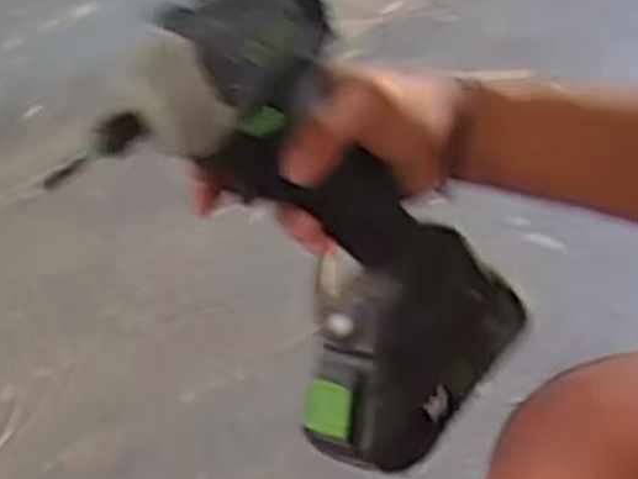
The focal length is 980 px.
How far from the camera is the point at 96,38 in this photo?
121.1cm

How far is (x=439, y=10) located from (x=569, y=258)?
0.49 metres

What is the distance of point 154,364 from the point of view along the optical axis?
908 millimetres

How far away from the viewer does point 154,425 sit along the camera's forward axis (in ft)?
2.83

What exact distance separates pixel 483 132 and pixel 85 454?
50.5cm

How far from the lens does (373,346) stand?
0.47m

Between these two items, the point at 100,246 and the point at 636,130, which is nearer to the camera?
the point at 636,130

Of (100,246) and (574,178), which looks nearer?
(574,178)

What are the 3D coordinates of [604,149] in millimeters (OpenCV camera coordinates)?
(141, -45, 489)

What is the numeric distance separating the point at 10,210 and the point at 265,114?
0.61 metres

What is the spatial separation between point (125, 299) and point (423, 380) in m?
0.53

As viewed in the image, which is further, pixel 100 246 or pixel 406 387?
pixel 100 246

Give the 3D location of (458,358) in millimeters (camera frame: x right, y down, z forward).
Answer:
(68, 58, 484)

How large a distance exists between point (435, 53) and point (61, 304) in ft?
2.10

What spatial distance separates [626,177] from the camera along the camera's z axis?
493mm

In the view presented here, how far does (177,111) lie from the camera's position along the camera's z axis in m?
0.42

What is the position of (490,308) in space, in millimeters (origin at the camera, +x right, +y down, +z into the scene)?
(86, 34, 500)

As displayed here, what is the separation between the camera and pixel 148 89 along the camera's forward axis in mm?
414

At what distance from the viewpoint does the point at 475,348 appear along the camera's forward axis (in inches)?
19.29

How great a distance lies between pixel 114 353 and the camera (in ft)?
3.01

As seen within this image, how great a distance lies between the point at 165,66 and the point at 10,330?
1.932ft
